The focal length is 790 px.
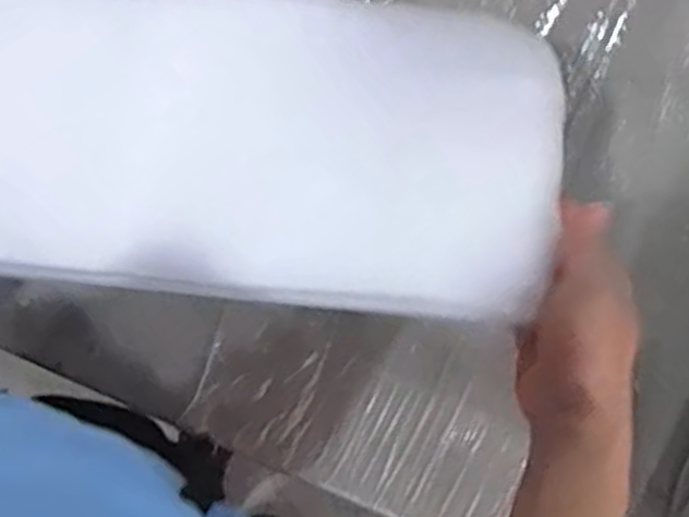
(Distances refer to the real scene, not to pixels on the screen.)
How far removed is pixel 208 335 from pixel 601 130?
36.8cm

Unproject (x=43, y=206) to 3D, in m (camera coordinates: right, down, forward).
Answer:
(-0.198, -0.034, 0.514)

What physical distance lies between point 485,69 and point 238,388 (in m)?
0.311

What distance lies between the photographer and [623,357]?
0.458 meters

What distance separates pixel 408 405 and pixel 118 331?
242mm

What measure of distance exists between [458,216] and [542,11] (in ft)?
0.909

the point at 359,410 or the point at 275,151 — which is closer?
the point at 275,151

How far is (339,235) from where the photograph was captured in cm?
52.6

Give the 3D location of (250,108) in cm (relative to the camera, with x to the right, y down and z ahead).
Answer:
(-6.4, -10.2, 53.5)

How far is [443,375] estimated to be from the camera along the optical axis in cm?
64.3

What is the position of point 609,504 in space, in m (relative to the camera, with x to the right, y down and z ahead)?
(0.138, 0.127, 0.427)

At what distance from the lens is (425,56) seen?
0.533m

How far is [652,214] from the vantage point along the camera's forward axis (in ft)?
2.186

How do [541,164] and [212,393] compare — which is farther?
[212,393]

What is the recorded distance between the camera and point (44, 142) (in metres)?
0.518

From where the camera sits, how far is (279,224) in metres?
0.528

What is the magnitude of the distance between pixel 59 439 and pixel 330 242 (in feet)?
0.689

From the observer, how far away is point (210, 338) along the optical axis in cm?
64.2

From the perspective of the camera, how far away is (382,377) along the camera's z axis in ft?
2.112

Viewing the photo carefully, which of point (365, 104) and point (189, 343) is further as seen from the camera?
point (189, 343)

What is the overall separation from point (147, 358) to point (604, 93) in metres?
0.441
